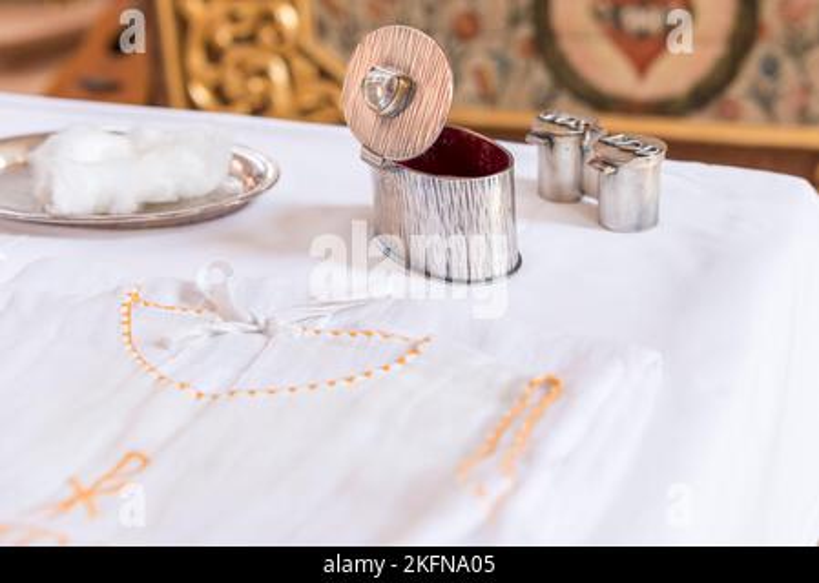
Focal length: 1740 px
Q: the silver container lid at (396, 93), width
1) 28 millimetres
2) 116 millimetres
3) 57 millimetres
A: 3) 57 millimetres
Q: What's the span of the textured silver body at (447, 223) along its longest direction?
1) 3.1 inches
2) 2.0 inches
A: 1) 3.1 inches
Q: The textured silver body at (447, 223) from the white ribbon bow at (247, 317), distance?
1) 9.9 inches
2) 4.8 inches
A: 2) 4.8 inches
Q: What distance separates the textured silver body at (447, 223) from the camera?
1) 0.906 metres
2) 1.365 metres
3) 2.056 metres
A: 1) 0.906 metres
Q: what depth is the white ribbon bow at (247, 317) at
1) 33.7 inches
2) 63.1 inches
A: 1) 33.7 inches
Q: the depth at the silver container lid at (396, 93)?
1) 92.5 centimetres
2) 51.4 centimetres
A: 1) 92.5 centimetres
